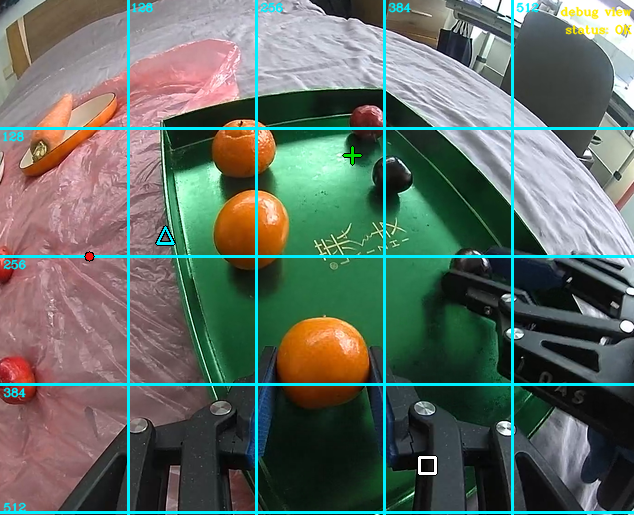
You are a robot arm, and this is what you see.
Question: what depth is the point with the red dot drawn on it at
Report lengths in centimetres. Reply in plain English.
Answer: 14.6 centimetres.

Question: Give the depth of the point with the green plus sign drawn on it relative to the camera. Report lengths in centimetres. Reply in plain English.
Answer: 22.4 centimetres from the camera.

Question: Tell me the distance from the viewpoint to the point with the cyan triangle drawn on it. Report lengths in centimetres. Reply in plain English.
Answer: Roughly 16.2 centimetres.

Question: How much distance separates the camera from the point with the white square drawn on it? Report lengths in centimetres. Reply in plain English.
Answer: 5.2 centimetres or so.

